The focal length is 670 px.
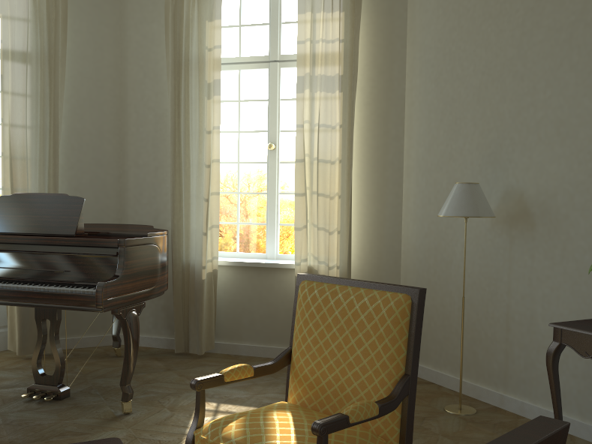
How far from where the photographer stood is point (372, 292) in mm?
2636

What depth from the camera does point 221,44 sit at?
6.36m

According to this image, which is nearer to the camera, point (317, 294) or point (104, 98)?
point (317, 294)

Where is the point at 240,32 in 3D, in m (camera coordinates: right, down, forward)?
(-0.52, -1.78, 6.30)

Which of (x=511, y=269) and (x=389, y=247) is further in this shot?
(x=389, y=247)

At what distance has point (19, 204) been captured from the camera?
14.9ft

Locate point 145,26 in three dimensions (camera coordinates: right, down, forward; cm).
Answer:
(-140, -182, 624)

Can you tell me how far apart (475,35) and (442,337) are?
7.45 ft

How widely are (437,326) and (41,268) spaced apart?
2.95m

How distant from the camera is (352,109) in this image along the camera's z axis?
5533 mm

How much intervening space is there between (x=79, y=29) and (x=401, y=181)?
3.26 metres

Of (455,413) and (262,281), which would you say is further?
(262,281)

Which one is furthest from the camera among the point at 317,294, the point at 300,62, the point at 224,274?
the point at 224,274

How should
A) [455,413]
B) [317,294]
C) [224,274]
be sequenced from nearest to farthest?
[317,294] → [455,413] → [224,274]

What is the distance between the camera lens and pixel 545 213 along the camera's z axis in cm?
430

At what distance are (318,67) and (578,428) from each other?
3372 mm

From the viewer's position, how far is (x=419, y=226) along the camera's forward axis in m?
5.41

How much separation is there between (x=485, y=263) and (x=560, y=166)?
35.6 inches

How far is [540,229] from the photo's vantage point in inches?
171

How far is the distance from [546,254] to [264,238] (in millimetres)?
2770

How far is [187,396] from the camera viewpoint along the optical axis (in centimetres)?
474

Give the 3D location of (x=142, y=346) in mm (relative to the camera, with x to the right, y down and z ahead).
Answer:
(-1469, 1186, 6314)

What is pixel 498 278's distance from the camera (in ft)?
15.3
